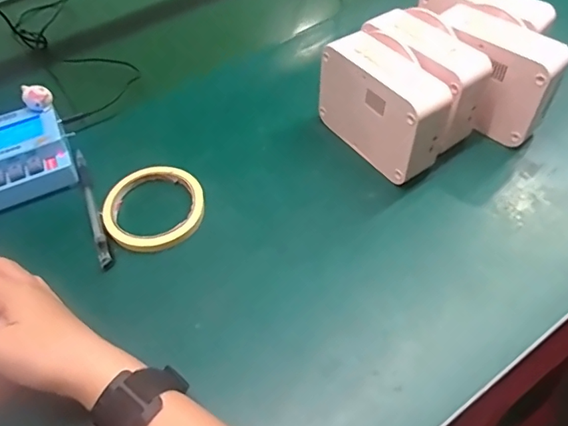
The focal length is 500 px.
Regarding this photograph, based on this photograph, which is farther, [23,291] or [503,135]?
[503,135]

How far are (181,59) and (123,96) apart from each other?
0.237 metres

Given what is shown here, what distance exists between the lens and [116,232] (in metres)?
0.438

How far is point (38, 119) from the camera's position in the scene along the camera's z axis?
0.496 metres

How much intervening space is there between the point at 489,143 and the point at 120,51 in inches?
20.17

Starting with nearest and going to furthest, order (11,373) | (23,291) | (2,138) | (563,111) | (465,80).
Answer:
(11,373)
(23,291)
(465,80)
(2,138)
(563,111)

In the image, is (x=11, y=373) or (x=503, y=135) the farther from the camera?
(x=503, y=135)

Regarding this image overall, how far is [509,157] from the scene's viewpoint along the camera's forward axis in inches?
19.69

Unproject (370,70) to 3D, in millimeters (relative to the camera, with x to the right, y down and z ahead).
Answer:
(75, -126, 437)

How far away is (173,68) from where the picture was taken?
75.9 cm

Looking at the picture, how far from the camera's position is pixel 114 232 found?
17.28 inches

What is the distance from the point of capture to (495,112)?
1.597ft

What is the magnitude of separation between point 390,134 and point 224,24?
1.482 ft

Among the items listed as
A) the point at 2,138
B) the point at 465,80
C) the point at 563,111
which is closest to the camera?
the point at 465,80

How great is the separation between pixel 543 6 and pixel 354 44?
192 millimetres

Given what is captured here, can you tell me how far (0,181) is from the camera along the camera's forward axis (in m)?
0.452

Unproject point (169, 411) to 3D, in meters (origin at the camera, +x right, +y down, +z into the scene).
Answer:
(-0.068, 0.116, 0.299)

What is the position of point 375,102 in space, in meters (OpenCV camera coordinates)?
(0.080, -0.098, 0.439)

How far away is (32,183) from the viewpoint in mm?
463

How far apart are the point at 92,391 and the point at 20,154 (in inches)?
10.47

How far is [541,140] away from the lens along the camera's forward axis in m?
0.938

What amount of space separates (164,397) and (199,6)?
2.031 ft

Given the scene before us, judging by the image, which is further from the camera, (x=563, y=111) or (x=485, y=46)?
(x=563, y=111)
